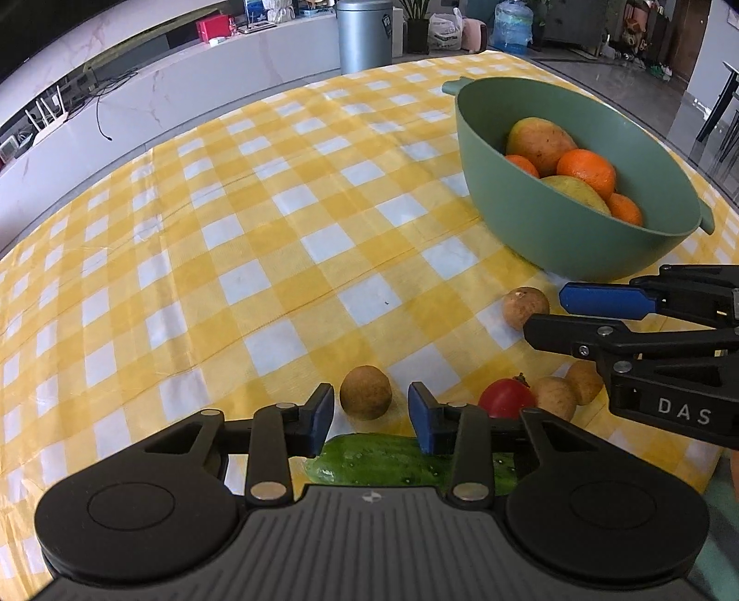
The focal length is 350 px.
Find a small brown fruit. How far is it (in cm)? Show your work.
Pixel: (365, 393)
Endpoints: (365, 365), (365, 420)
Size in the image = 420 − 365 = 55 px
Real size ≈ 2.6 cm
Depth = focal length × real size ÷ size in the image = 350 × 2.6 ÷ 55 = 16.5 cm
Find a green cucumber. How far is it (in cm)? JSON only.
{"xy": [352, 460], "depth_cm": 12.5}
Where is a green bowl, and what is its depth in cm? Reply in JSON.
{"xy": [560, 234], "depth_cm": 16.1}
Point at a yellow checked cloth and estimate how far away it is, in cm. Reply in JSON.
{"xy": [306, 236], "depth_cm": 23.3}
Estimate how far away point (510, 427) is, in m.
0.089
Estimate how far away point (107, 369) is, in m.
0.180
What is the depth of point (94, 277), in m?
0.223
